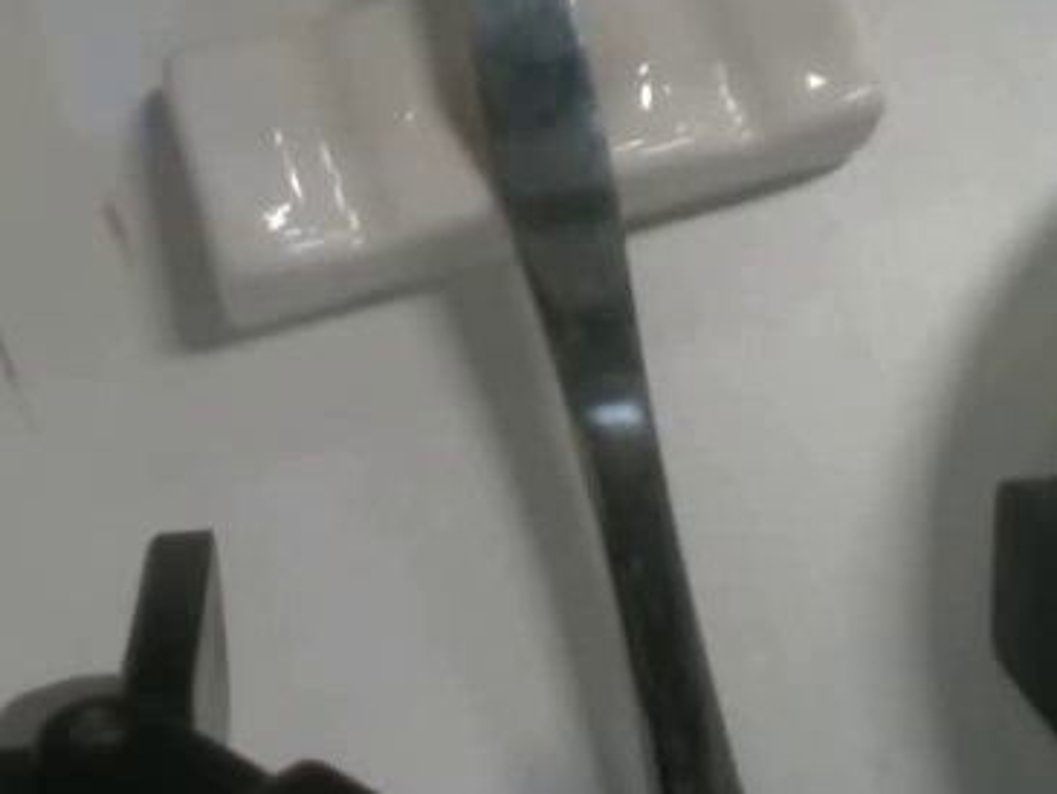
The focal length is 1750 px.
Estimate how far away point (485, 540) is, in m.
0.263
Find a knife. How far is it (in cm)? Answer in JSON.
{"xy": [545, 128], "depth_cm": 25.6}
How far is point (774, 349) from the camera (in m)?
0.271
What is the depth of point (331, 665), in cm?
25.7
